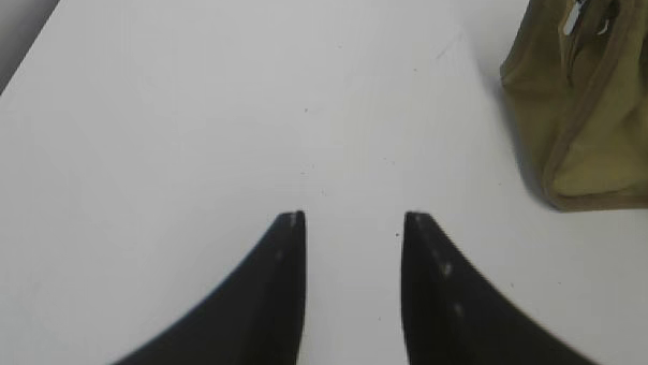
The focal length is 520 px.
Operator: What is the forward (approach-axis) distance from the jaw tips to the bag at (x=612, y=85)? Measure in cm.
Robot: around 23.5 cm
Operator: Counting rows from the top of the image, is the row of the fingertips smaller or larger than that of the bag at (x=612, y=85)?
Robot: larger
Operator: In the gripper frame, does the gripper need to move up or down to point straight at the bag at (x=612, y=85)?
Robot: down
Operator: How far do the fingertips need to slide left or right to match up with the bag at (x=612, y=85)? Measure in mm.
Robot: right: 172 mm
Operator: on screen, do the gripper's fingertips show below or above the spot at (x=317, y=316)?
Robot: above
